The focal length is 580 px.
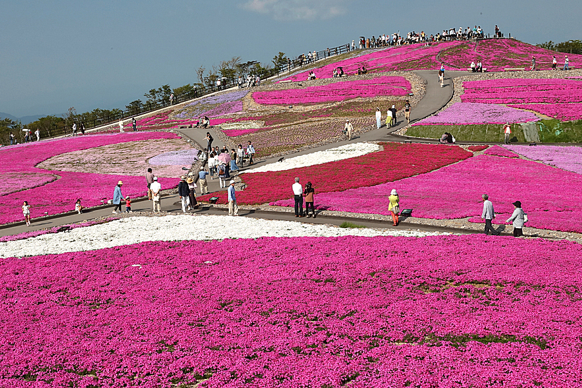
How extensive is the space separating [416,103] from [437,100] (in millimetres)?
2478

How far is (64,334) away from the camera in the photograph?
54.0 feet

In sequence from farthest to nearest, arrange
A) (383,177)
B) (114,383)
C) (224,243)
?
(383,177) → (224,243) → (114,383)

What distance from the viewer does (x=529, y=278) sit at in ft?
64.5

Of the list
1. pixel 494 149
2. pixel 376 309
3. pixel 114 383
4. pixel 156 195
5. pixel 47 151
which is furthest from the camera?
pixel 47 151

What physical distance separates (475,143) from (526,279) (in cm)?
3553

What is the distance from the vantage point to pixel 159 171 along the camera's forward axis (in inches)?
1946

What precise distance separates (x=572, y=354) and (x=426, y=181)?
84.2ft

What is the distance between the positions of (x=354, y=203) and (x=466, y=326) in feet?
57.9

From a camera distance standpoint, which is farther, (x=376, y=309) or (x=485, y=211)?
(x=485, y=211)

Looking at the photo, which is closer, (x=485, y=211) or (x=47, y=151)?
(x=485, y=211)

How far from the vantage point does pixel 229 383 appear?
13.8m

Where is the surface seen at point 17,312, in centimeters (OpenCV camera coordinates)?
(-878, 382, 1811)

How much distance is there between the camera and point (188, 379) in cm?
1421

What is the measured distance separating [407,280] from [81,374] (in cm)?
1093

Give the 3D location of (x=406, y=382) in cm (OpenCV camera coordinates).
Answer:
(260, 428, 1362)

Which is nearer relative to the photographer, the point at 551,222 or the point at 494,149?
the point at 551,222

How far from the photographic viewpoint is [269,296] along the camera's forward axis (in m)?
19.1

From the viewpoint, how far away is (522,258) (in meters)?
21.5

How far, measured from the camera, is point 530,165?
1728 inches

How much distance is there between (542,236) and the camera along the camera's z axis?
26826mm

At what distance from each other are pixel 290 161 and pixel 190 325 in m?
33.0

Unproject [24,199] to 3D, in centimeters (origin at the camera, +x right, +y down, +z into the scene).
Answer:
(-1923, 41, 4034)
